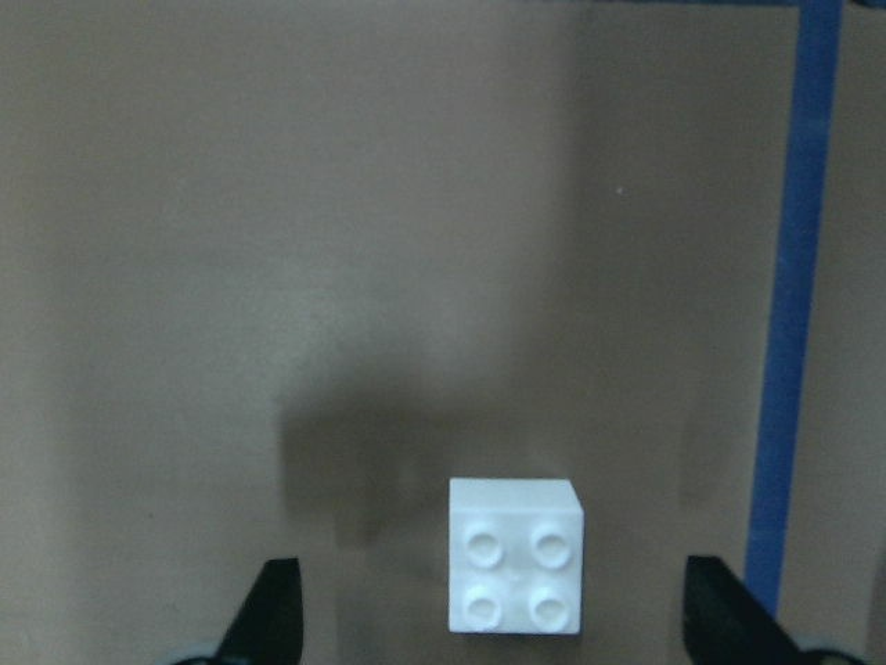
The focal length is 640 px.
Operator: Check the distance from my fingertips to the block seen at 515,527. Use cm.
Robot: 1.2 centimetres from the fingertips.
